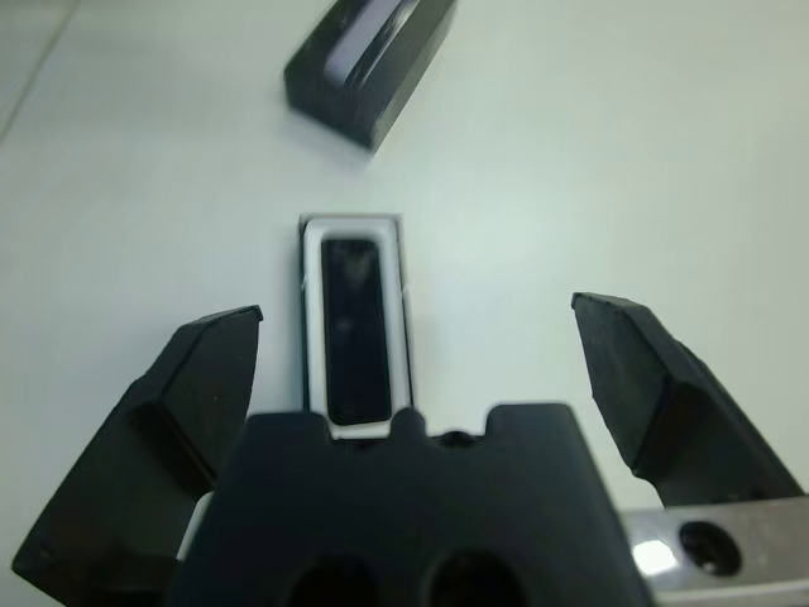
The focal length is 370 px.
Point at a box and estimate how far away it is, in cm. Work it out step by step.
Location: (309, 316)
Opposite edges: (303, 327), (406, 324)
Span in the image = √((406 − 303)² + (327 − 324)²) = 103 px
Real span ≈ 4.7 cm
Distance = focal length × real span / span in the image = 370 × 4.7 / 103 = 16.9 cm
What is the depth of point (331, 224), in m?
0.179
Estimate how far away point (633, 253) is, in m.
0.240
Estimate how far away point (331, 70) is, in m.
0.187
